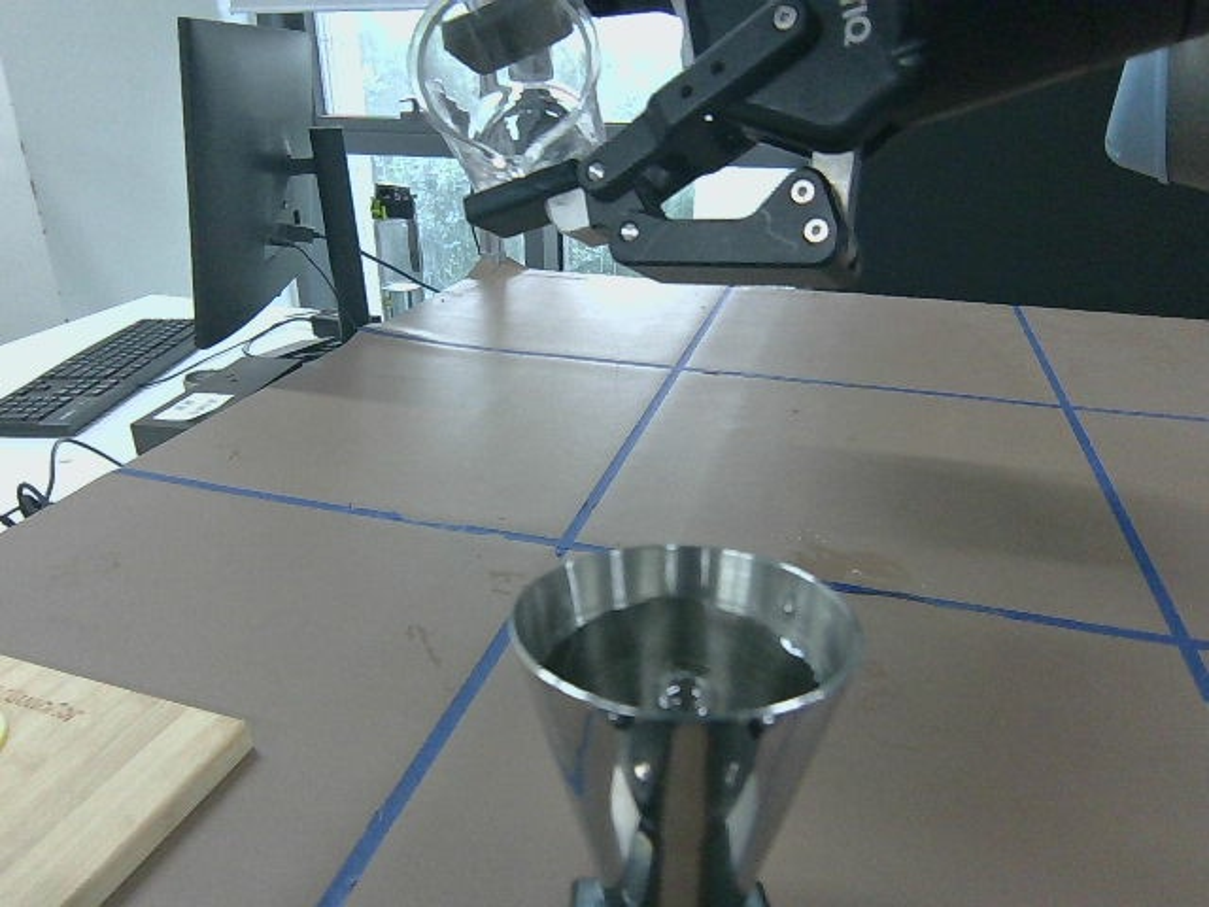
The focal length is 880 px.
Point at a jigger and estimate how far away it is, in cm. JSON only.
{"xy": [690, 669], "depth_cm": 17.7}
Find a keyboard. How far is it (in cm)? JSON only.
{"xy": [85, 386], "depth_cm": 114.4}
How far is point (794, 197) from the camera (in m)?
0.218
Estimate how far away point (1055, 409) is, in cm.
87.3
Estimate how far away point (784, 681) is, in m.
0.166
